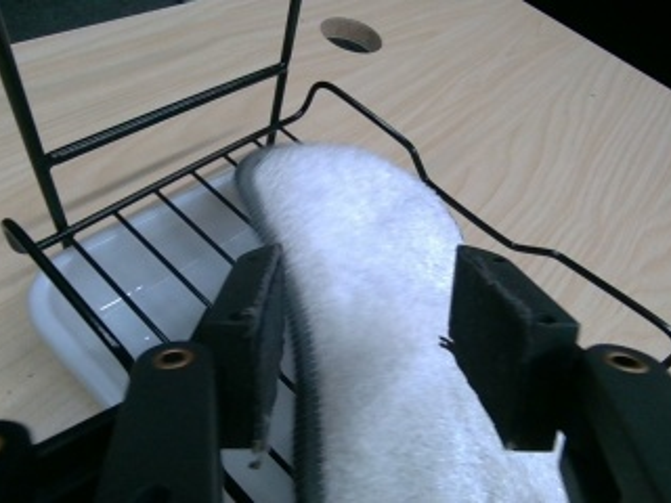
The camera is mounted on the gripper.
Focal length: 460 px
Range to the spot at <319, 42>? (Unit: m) 0.336
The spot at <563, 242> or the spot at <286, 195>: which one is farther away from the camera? spot at <563, 242>
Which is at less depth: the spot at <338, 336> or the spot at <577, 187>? spot at <338, 336>
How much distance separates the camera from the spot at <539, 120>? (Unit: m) 0.351
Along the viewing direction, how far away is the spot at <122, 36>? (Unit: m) 0.278
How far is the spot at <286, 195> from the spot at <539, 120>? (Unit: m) 0.257
